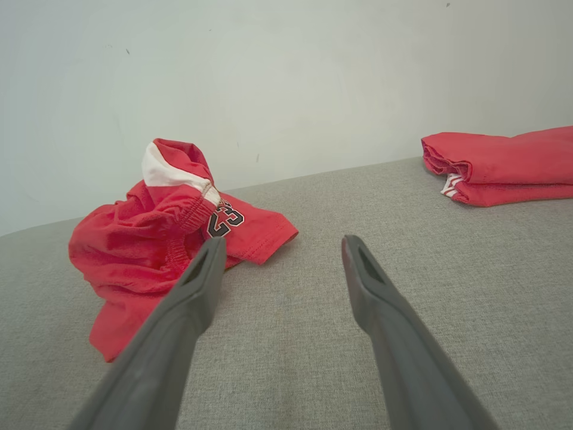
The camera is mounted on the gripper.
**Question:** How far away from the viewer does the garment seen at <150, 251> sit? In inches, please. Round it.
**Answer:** About 9 in.

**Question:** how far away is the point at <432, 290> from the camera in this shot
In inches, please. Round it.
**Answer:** About 8 in.

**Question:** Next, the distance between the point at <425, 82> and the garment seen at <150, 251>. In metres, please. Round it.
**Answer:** About 0.55 m.

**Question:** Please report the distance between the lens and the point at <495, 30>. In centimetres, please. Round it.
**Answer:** About 50 cm.

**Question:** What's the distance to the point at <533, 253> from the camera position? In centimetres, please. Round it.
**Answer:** About 22 cm.

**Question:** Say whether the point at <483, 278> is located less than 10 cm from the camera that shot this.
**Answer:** No.

